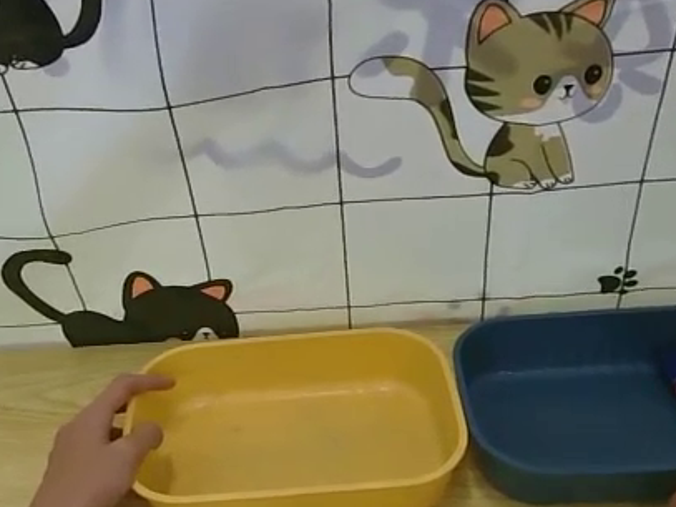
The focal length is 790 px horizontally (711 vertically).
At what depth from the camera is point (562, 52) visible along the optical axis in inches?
22.52

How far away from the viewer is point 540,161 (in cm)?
62.9

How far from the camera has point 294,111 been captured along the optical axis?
0.59m

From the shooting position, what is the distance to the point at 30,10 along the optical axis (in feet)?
1.70

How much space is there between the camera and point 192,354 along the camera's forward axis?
25.60 inches

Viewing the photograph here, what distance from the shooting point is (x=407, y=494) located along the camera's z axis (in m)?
0.53

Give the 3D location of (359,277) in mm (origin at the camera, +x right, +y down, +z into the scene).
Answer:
(18, 24, 696)

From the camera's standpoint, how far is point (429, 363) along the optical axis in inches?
24.99

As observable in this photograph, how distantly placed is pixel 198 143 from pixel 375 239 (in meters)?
0.18

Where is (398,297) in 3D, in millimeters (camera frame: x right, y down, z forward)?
(54, 44, 708)

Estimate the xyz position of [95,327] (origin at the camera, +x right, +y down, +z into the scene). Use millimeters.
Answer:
(-224, 77, 714)

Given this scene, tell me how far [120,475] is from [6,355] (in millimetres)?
276

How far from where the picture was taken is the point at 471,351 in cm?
64.1

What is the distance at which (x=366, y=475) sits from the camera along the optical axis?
0.59 m
